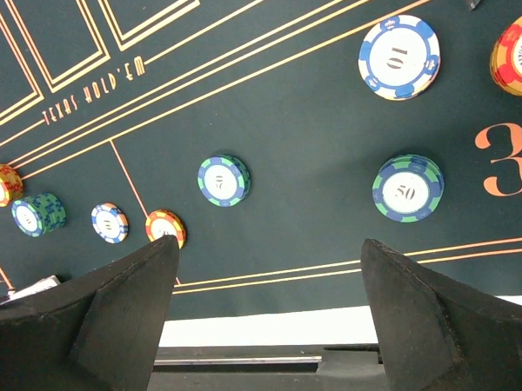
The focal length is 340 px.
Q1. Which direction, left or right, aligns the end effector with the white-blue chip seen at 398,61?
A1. right

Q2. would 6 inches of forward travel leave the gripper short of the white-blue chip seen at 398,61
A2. nope

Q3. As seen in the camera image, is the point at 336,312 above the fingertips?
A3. nope

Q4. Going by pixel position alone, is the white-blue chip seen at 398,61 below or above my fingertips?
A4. above

